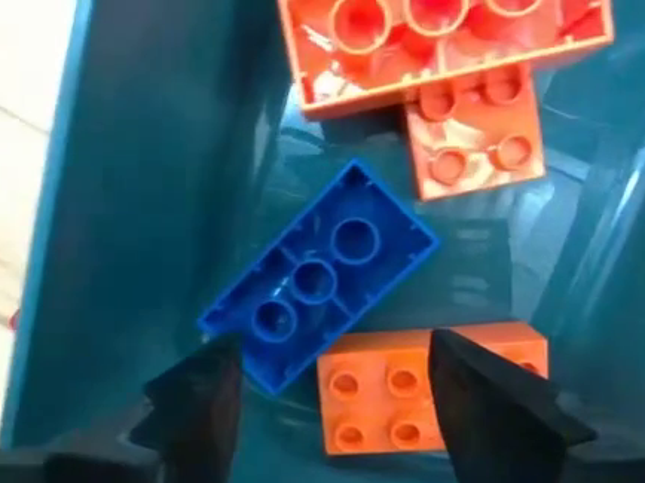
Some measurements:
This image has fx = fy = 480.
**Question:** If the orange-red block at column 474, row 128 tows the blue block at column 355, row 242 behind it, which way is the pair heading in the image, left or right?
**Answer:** right

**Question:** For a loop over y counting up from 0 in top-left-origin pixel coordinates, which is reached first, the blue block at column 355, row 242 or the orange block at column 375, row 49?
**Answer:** the orange block

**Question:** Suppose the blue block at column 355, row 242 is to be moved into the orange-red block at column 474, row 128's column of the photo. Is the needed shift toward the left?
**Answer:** no

